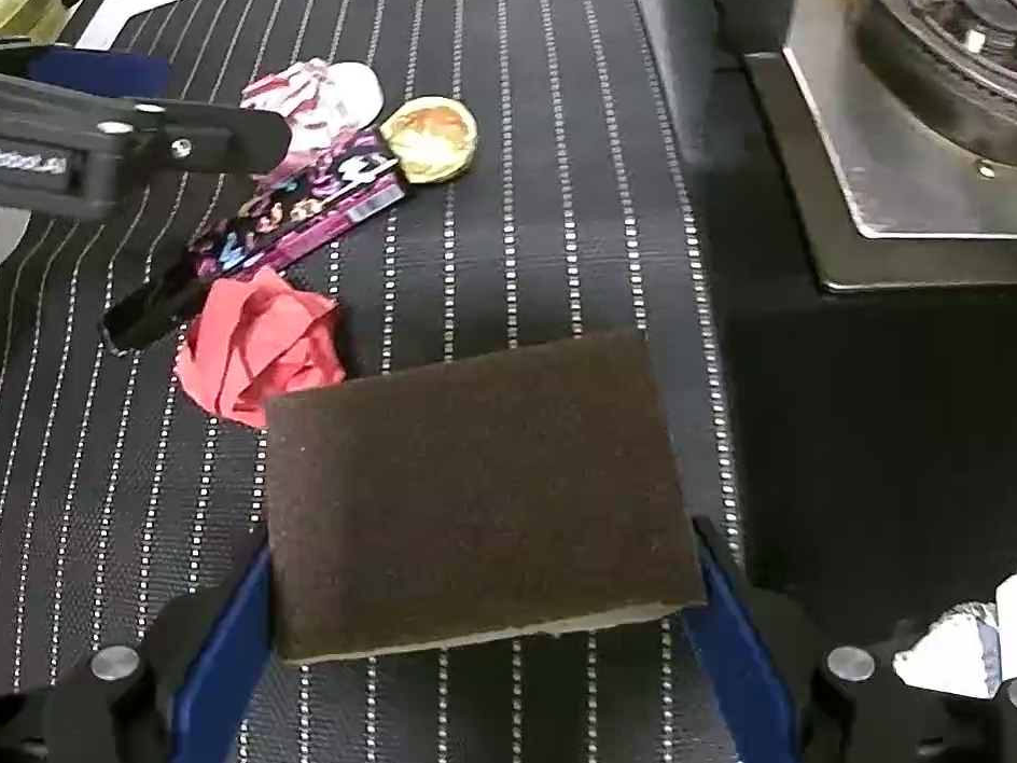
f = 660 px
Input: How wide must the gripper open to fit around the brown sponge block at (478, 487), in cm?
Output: Somewhere near 4.7 cm.
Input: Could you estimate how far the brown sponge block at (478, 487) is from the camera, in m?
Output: 0.105 m.
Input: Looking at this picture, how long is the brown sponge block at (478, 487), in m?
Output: 0.068 m or so.
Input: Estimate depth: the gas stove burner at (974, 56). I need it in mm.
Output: The camera is 177 mm from the gas stove burner at (974, 56).
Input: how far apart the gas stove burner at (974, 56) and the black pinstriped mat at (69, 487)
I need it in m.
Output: Best guess: 0.377 m.
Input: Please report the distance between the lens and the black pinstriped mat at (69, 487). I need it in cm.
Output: I'd say 20.9 cm.
